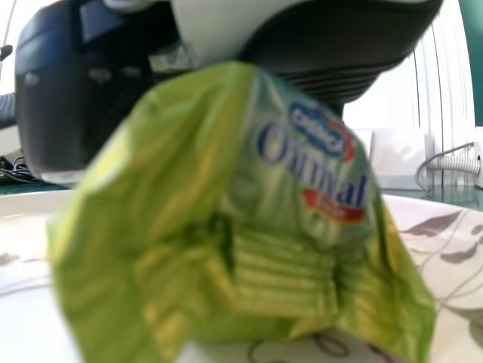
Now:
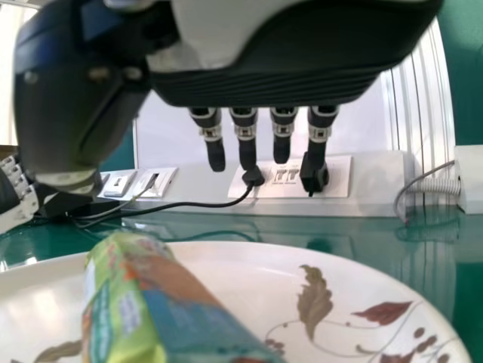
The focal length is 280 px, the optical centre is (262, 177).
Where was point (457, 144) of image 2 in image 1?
[476, 126]
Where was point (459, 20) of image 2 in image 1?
[481, 8]
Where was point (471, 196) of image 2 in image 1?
out of view
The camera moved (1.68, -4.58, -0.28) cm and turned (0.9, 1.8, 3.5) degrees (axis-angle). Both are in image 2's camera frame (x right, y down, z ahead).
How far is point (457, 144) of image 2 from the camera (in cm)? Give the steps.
In image 1: (476, 126)
Lens distortion: too large to triangulate
Estimated depth ≈ 40.3 cm
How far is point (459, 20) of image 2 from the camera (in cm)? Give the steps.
In image 1: (481, 8)
Lens distortion: too large to triangulate
Estimated depth ≈ 37.4 cm
